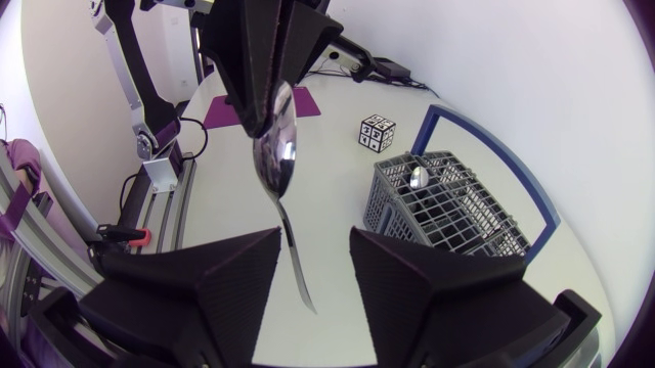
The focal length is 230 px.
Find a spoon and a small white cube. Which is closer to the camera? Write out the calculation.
Spoon: pixel (277, 153), depth: about 8.5 cm
Small white cube: pixel (378, 131), depth: about 49.8 cm
Compare the depths: 8.5 < 49.8
Closer to the camera: spoon
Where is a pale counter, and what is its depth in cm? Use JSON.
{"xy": [328, 153], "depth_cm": 51.8}
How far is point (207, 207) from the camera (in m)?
0.389
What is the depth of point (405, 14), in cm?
90.5
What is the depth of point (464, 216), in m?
0.231
